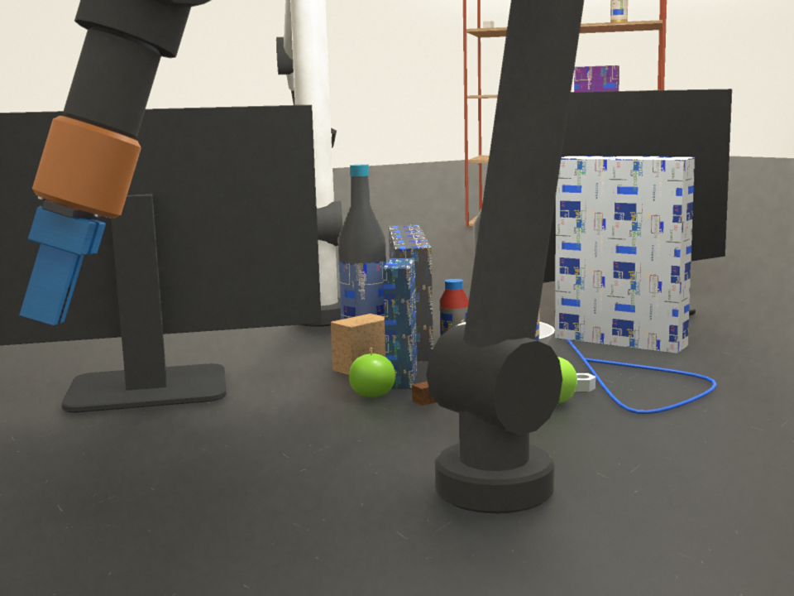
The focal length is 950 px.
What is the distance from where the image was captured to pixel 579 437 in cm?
112.2

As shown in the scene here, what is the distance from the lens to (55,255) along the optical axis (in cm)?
65.7

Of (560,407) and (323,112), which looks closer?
(560,407)

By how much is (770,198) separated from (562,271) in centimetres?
247.0

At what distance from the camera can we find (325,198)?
5.632 ft

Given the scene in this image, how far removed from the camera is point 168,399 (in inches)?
50.64

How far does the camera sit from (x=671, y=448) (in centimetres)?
107.9

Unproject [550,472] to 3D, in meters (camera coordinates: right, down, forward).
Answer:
(0.152, 0.173, 0.940)

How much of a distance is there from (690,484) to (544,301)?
0.935 metres

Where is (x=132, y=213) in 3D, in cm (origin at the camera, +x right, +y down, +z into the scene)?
(-35.8, -11.5, 128.3)

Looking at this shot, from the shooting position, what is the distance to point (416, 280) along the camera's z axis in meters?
1.450

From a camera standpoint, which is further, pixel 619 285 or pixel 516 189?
pixel 619 285

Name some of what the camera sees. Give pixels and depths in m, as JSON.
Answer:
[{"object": "monitor", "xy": [174, 246], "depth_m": 1.329}, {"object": "box", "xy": [356, 339], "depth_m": 1.396}]

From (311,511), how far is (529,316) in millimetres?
288

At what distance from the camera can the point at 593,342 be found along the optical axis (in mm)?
1557

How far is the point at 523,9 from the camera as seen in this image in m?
0.900

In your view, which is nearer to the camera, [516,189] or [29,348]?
[516,189]

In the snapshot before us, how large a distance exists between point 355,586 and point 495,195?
38.4cm
